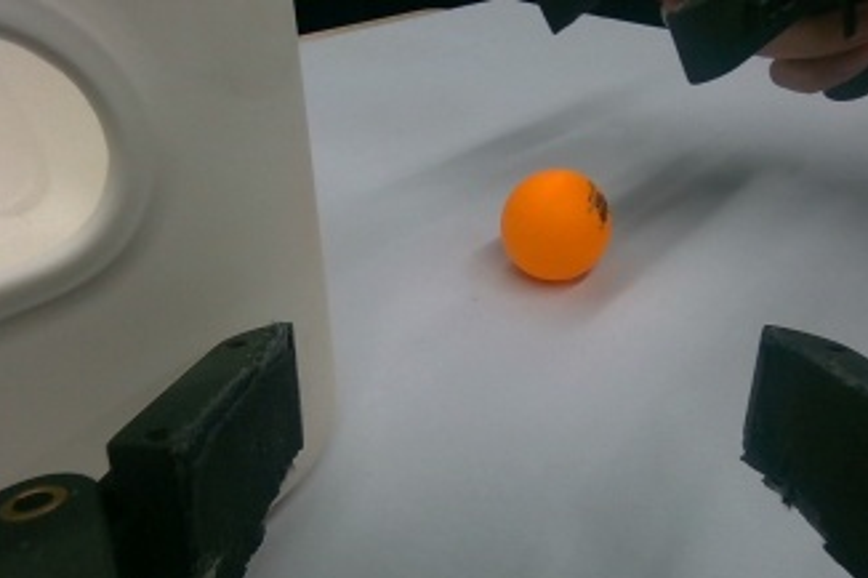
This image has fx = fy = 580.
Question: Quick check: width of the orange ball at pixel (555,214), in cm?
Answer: around 3.9cm

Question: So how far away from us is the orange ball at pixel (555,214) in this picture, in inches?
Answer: around 7.9in

